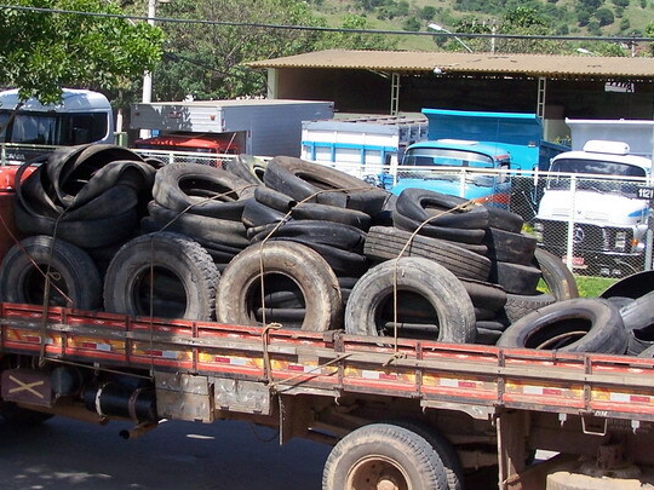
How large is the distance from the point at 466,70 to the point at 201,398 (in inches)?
1094

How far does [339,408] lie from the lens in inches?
327

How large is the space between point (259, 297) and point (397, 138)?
16198 mm

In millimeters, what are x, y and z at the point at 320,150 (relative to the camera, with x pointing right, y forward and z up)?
(-148, 25302, 2069)

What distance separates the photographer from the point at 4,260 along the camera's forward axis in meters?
9.40

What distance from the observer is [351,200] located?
29.8 feet

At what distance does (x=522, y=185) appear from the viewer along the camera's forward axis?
21515 millimetres

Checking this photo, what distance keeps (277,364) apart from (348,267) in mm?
970

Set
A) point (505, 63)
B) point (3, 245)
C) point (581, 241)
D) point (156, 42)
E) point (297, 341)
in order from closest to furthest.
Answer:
point (297, 341)
point (3, 245)
point (581, 241)
point (156, 42)
point (505, 63)

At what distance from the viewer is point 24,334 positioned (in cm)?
916

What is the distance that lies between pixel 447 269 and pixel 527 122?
21352mm

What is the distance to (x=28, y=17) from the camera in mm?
22630

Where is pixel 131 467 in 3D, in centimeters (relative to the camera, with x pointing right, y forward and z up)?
(-168, 986, -192)

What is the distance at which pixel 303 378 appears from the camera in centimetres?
803

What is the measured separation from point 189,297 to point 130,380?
911mm

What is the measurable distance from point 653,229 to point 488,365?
10.8 m

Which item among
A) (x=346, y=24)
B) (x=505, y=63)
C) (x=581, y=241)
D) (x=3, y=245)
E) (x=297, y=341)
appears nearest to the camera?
(x=297, y=341)

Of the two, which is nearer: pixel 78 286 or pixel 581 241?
pixel 78 286

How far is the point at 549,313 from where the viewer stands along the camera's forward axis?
809cm

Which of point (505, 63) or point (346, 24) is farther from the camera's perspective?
point (346, 24)

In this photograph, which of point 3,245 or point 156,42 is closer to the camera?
point 3,245

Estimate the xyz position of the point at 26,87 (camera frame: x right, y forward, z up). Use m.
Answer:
(-6.03, 22.98, 3.15)

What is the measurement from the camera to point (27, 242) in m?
9.23
